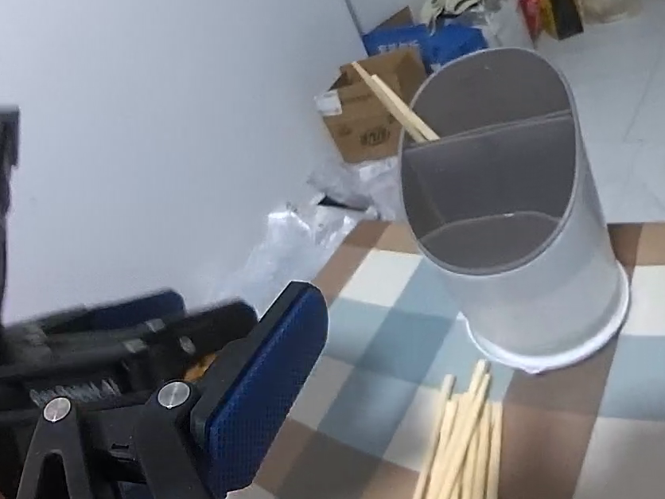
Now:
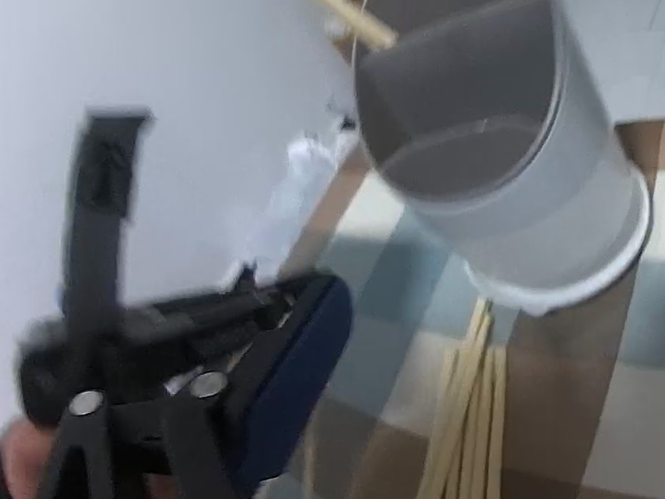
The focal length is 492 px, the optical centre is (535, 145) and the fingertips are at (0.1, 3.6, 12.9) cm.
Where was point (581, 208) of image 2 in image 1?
[577, 288]
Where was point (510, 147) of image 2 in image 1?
[533, 234]
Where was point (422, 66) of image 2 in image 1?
[459, 162]
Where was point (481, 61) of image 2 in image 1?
[510, 164]
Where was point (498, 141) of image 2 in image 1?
[522, 227]
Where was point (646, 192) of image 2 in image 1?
[626, 281]
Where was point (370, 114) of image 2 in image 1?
[412, 197]
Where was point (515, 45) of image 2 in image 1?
[539, 153]
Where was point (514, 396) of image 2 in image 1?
[509, 441]
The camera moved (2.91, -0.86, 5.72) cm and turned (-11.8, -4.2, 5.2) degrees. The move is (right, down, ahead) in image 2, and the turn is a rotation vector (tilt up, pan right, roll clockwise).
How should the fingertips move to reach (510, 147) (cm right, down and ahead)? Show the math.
In image 1: (533, 234)
Lens distortion: small
Without the rotation = (533, 234) rotated by (11.8, 4.2, -5.2) degrees = (572, 130)
Parallax in x = 572 - 510 = 62 px
Pixels from centre = 572 - 535 = 37 px
Depth = (focal length × move right - pixels from centre × move ahead) / parallax = (492 × 2.91 - 37 × 5.72) / 62 = (1431.72 - 211.64) / 62 = 1220.08 / 62 = 19.7 cm
Right of the camera = (x - centre x) × depth / focal length = (510 - 535) × 19.7 / 492 = -1.0 cm
Down from the camera = (y - centre y) × depth / focal length = (147 - 145) × 19.7 / 492 = 0.1 cm
Offset = (right, down, depth) - fingertips = (-1.0, 0.1, 19.7) - (0.1, 3.6, 12.9) = (-1.1, -3.5, 6.8) cm
If I closed now, would that point be between the fingertips? no
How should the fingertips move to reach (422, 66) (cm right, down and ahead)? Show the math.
In image 1: (459, 162)
Lens distortion: small
Without the rotation = (459, 162) rotated by (11.8, 4.2, -5.2) degrees = (492, 65)
Parallax in x = 492 - 422 = 70 px
Pixels from centre = 492 - 535 = -43 px
Depth = (focal length × move right - pixels from centre × move ahead) / parallax = (492 × 2.91 - (-43) × 5.72) / 70 = (1431.72 - (-245.96)) / 70 = 1677.68 / 70 = 24.0 cm
Right of the camera ≈ -5.7 cm
Down from the camera ≈ -4.0 cm
Offset = (right, down, depth) - fingertips = (-5.7, -4.0, 24.0) - (0.1, 3.6, 12.9) = (-5.8, -7.6, 11.1) cm
If I closed now, would that point be between the fingertips? no
